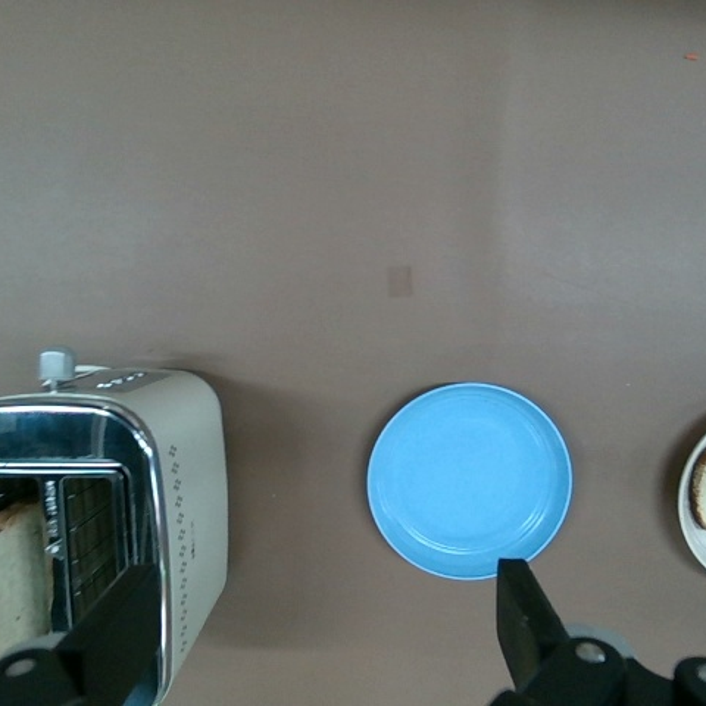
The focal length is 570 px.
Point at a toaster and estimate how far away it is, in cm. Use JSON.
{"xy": [116, 449], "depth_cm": 39.1}
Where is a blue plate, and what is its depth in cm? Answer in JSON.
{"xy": [469, 477], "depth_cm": 56.9}
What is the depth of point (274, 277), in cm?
55.7
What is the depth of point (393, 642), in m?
0.596
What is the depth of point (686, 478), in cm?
55.5
